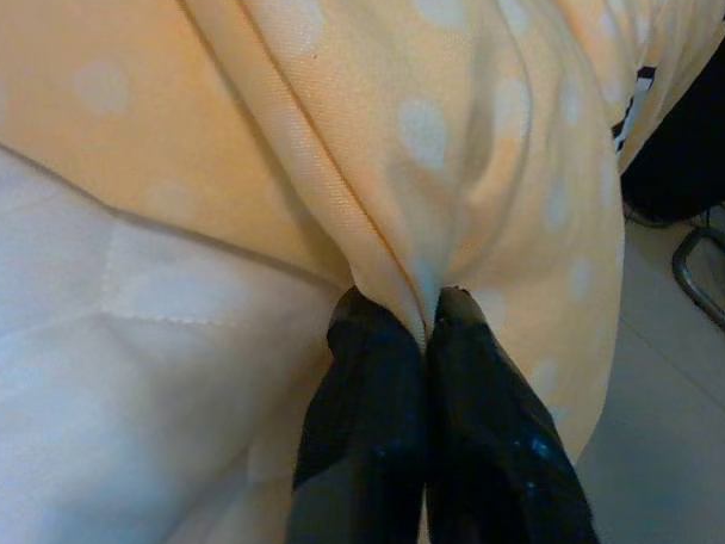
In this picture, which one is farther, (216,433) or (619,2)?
(619,2)

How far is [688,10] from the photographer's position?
1.041 ft

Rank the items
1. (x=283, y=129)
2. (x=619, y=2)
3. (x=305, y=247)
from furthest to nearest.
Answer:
(x=619, y=2) → (x=305, y=247) → (x=283, y=129)

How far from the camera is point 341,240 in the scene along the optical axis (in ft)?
0.245

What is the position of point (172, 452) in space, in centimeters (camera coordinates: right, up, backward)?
(-3.8, -3.6, -9.7)

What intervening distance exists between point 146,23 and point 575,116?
0.340 ft

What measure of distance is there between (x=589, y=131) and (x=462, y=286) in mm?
68

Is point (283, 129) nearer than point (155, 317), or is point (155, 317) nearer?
point (283, 129)

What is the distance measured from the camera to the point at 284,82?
0.238 feet

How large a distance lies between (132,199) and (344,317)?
0.161 ft

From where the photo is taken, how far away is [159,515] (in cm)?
9.7

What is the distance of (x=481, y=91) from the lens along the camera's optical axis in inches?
3.55

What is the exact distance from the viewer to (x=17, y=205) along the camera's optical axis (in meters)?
0.103

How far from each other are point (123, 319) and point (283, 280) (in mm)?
34

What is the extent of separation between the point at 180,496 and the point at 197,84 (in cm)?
8.0

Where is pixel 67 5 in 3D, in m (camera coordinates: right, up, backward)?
(-0.051, 0.046, -0.086)

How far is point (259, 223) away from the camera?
0.305 feet

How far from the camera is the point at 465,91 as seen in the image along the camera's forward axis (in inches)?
3.36

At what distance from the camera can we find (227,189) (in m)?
0.092

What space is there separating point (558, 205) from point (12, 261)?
4.80 inches

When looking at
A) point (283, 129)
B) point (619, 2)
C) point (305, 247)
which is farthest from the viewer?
point (619, 2)

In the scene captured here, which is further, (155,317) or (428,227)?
(155,317)

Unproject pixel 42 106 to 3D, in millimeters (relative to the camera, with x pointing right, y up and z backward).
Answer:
(-59, 31, -92)
